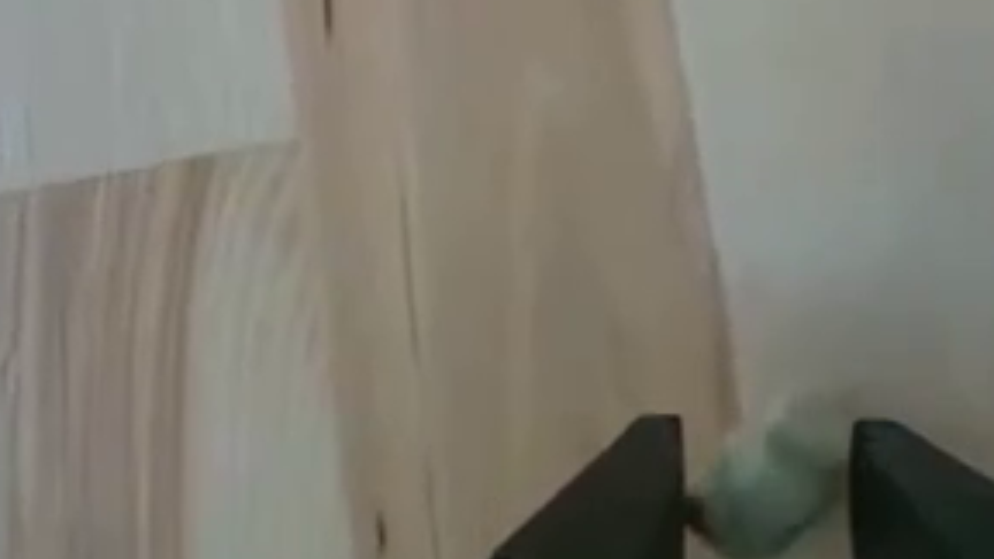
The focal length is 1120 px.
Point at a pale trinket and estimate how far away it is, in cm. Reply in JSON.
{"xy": [764, 488], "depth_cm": 11.5}
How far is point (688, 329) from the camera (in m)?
0.119
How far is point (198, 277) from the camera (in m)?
0.123
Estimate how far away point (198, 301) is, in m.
0.123
